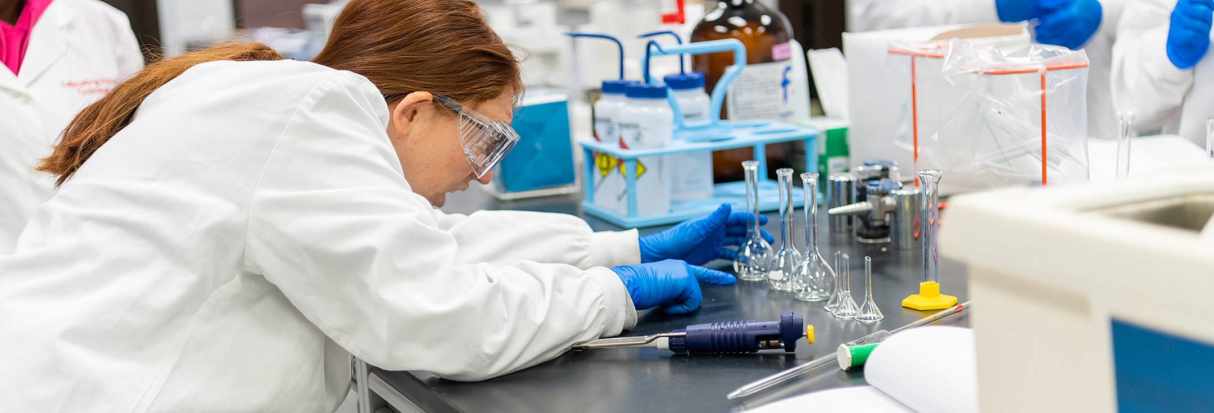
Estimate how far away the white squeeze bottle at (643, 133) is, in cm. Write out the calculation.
Edge pixels: (645, 84), (645, 216)
Actual size ≈ 23.4 cm
Size in pixels = 216 - 84 = 132 px
Focal length ≈ 890 px
Depth = focal length * actual size / size in pixels = 890 * 23.4 / 132 = 157.8 cm
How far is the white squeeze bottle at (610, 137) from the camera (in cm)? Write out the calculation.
Edge pixels: (620, 79), (607, 208)
Actual size ≈ 24.1 cm
Size in pixels = sqrt((620 - 607)^2 + (208 - 79)^2) = 130 px
Depth = focal length * actual size / size in pixels = 890 * 24.1 / 130 = 165.0 cm
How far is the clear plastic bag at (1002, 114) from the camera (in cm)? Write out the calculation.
Edge pixels: (919, 147), (1087, 146)
Actual size ≈ 27.5 cm
Size in pixels = sqrt((1087 - 919)^2 + (147 - 146)^2) = 168 px
Depth = focal length * actual size / size in pixels = 890 * 27.5 / 168 = 145.7 cm
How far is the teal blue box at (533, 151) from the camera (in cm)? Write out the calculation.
Edge pixels: (535, 95), (535, 190)
Actual size ≈ 20.9 cm
Size in pixels = 190 - 95 = 95 px
Depth = focal length * actual size / size in pixels = 890 * 20.9 / 95 = 195.8 cm
